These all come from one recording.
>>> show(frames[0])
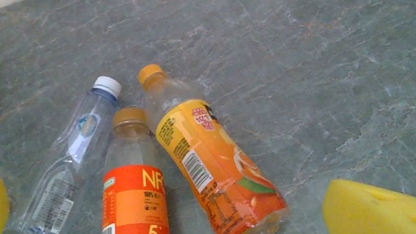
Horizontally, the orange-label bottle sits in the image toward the left.
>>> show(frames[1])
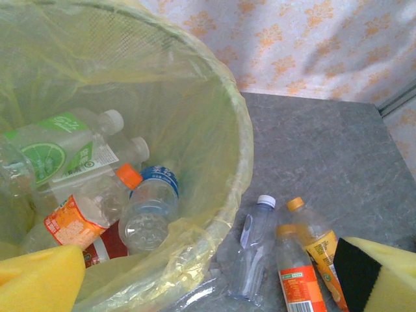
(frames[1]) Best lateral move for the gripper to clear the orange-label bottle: left.
